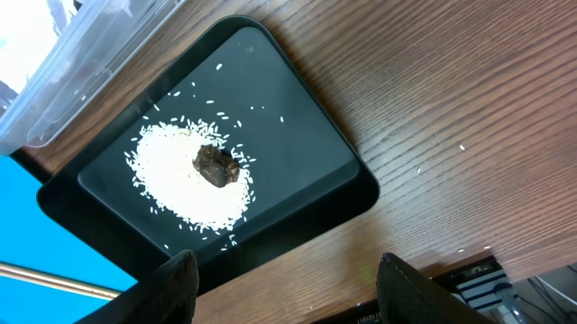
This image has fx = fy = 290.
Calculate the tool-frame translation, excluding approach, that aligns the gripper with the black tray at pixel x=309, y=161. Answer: The gripper should go 2.1 cm right and 4.4 cm down.
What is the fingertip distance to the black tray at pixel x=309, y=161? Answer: Estimated at 18.5 cm.
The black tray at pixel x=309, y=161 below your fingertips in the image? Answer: No.
